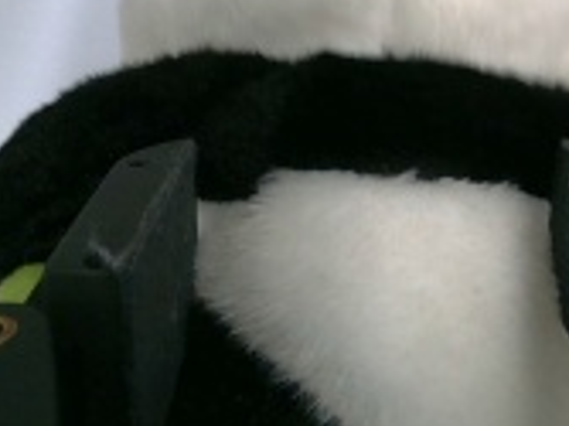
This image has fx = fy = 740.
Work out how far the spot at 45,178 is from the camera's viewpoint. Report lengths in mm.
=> 120
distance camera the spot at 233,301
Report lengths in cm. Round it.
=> 10
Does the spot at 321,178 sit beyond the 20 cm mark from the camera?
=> no
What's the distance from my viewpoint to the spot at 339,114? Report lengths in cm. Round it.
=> 11
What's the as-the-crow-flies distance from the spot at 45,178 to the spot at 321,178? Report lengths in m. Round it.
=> 0.04
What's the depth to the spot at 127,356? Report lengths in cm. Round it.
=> 7
